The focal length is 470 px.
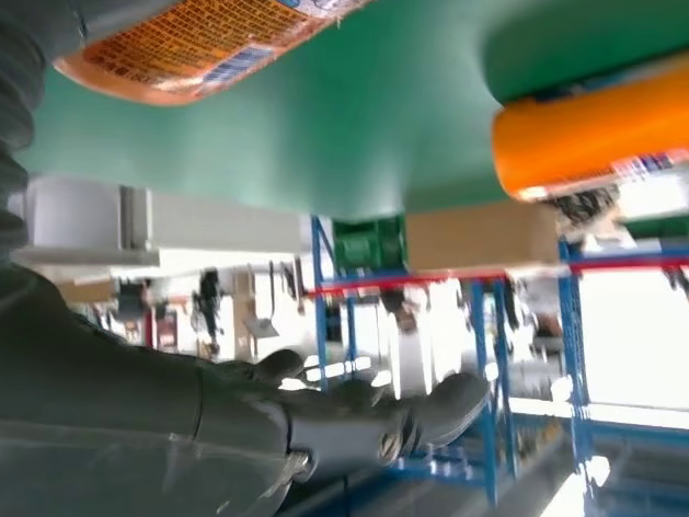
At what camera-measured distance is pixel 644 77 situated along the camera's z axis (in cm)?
31.6

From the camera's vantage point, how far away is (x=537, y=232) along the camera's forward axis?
781mm

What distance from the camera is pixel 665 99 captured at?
0.308 m

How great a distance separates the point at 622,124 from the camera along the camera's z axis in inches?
12.70

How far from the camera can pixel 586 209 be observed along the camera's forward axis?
0.769m
